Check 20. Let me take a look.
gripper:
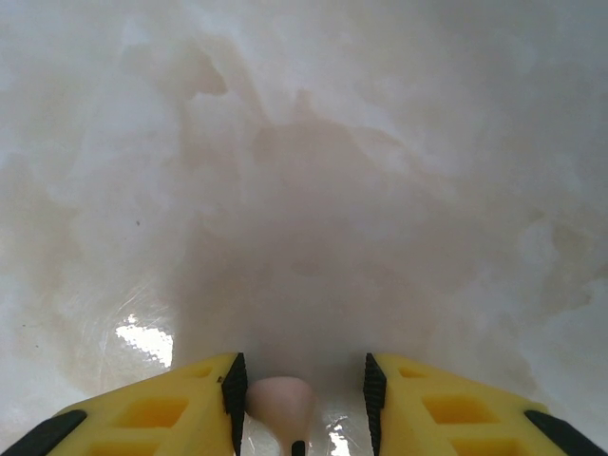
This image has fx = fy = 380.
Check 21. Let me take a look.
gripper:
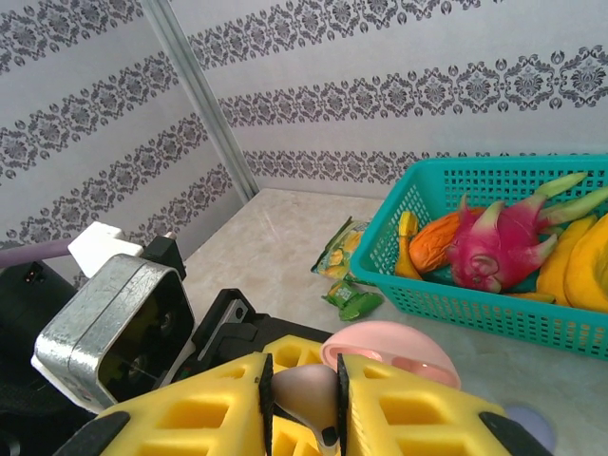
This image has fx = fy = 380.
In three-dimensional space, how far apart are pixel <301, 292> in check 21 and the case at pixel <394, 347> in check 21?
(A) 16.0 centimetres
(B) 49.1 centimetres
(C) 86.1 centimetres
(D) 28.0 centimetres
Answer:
B
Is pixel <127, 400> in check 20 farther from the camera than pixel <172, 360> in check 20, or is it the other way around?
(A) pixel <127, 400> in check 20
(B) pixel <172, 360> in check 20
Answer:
B
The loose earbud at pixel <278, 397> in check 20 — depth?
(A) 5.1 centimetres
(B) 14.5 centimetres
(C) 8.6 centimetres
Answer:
C
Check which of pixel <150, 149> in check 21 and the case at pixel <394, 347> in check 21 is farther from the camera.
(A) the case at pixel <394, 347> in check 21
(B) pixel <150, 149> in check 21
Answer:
B
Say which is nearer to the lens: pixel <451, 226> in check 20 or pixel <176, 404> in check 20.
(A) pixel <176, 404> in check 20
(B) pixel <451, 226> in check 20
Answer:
A
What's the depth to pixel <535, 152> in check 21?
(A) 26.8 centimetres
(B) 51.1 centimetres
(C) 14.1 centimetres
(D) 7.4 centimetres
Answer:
B
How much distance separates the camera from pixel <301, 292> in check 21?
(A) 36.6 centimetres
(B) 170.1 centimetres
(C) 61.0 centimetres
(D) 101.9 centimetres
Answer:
C
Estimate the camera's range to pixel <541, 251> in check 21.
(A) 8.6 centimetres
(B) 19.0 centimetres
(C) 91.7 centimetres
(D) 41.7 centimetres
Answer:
D
